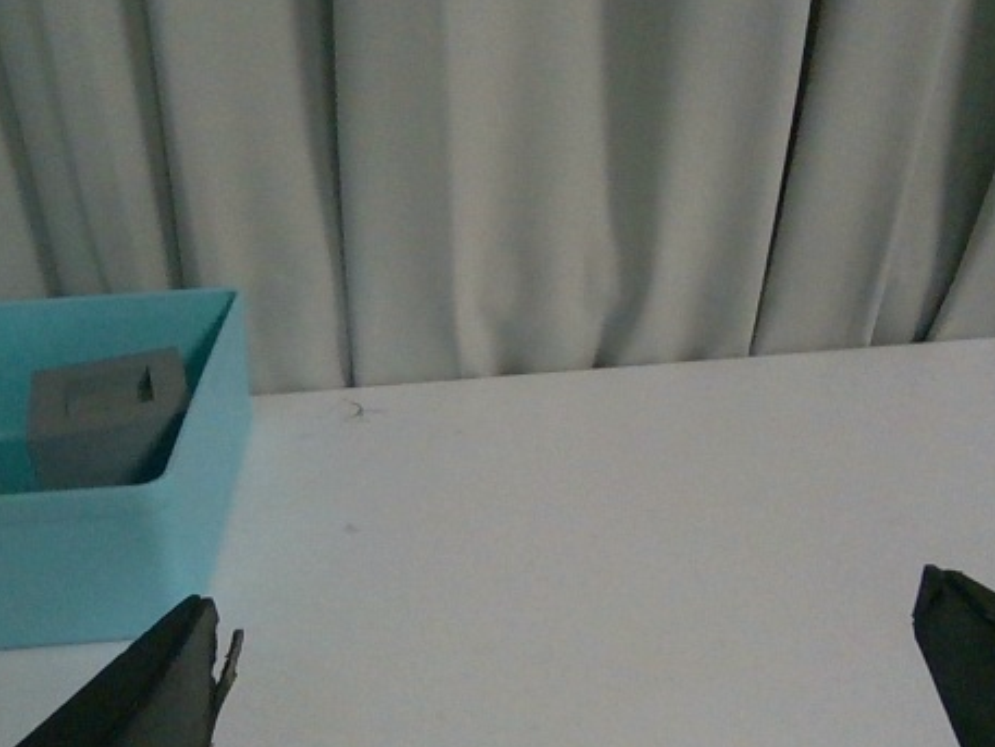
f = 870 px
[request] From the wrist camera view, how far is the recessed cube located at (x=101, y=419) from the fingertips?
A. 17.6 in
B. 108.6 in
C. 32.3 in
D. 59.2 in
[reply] A.
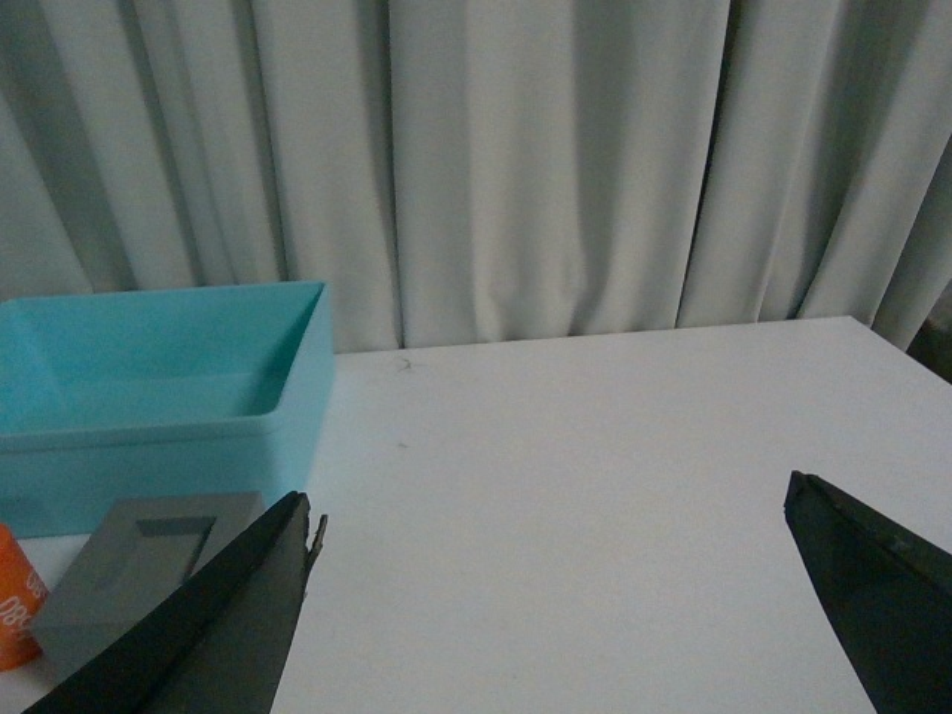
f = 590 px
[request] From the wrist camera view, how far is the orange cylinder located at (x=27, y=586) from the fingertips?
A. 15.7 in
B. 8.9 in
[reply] A.
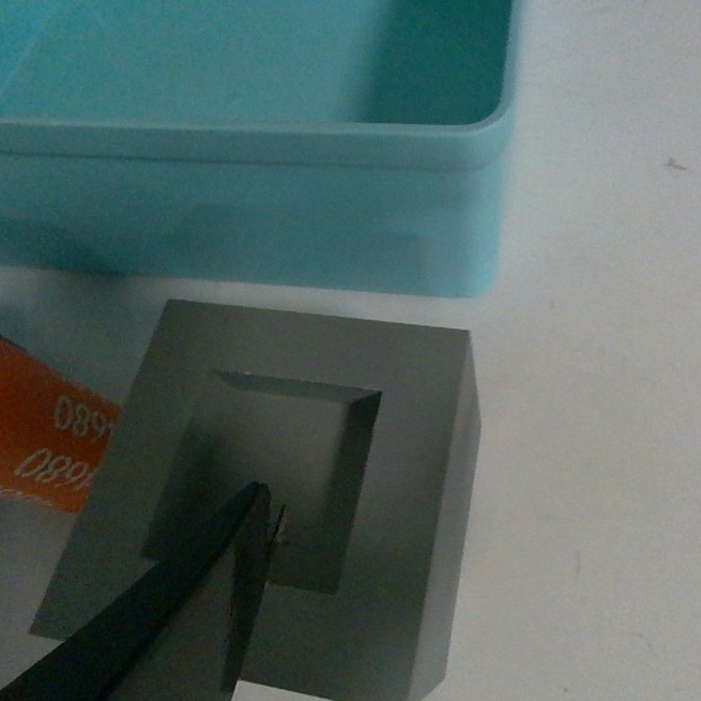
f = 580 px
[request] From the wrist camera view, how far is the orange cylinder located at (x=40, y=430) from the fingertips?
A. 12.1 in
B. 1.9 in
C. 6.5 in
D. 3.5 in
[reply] C.
